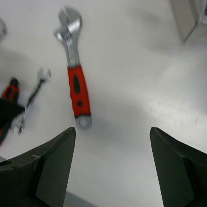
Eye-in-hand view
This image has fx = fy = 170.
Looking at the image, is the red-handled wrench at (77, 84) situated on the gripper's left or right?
left
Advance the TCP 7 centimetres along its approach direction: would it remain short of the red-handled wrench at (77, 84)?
yes
